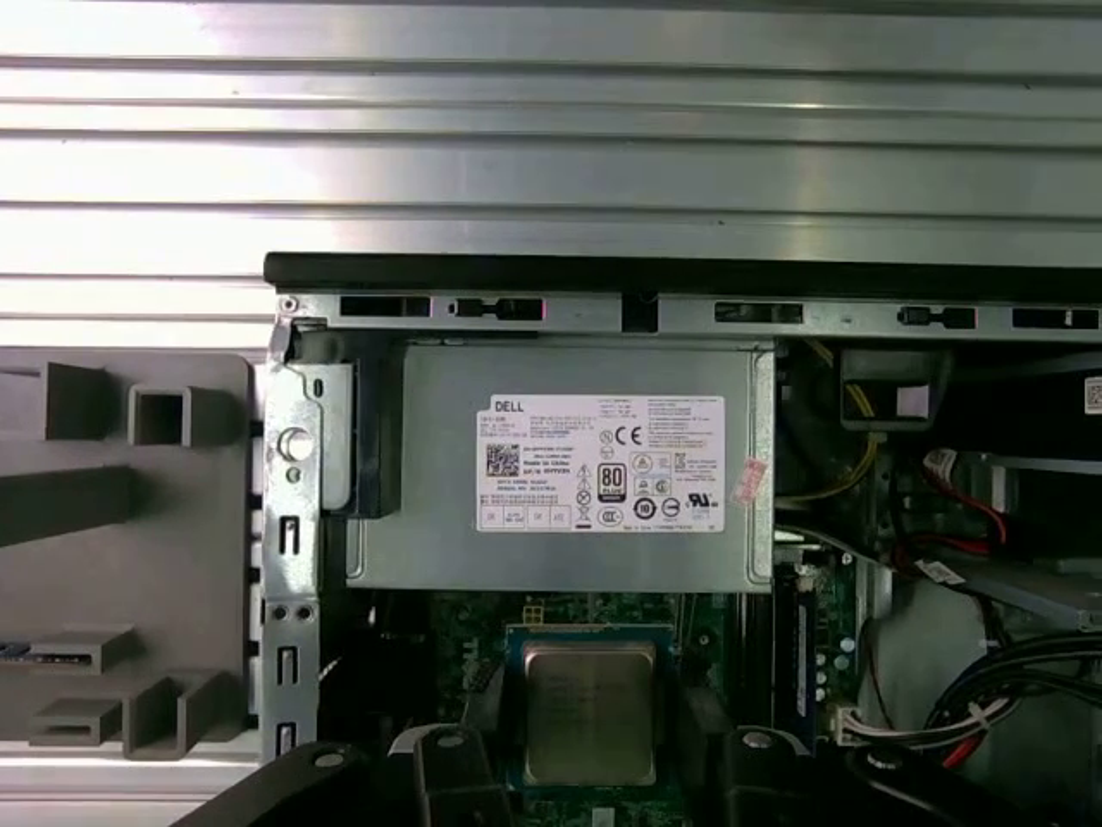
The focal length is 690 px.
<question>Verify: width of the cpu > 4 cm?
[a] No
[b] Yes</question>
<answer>a</answer>
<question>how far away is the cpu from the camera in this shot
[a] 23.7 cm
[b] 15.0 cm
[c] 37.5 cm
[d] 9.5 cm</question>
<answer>b</answer>
